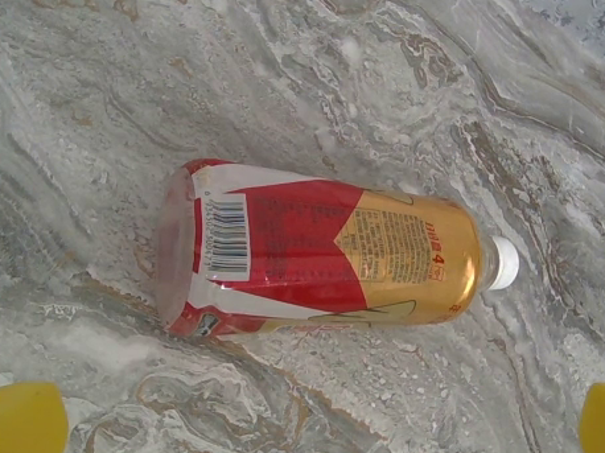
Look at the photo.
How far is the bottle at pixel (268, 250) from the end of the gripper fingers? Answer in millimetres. 102
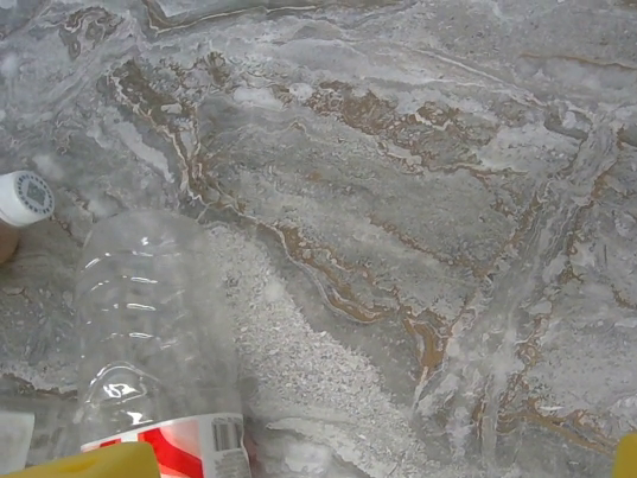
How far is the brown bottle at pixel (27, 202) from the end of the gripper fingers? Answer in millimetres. 283
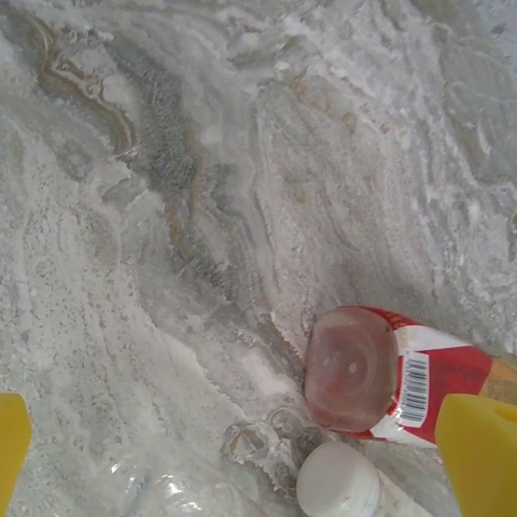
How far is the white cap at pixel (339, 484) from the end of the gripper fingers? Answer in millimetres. 142
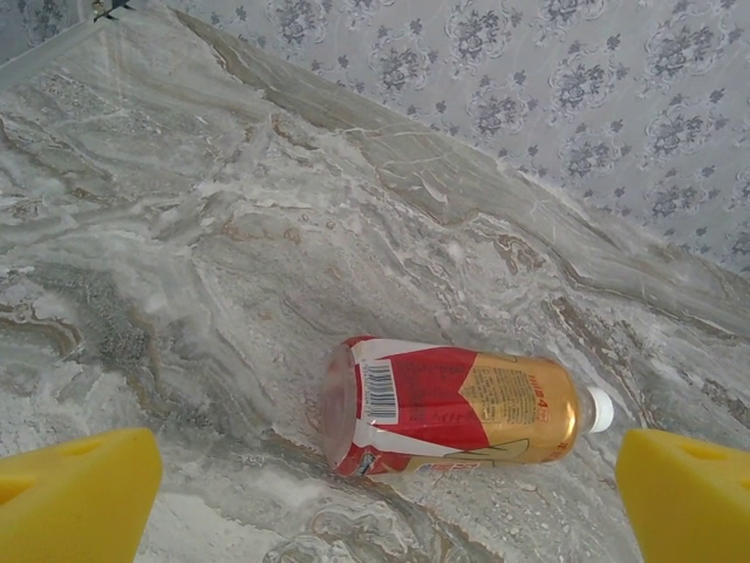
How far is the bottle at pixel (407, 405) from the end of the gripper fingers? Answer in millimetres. 134
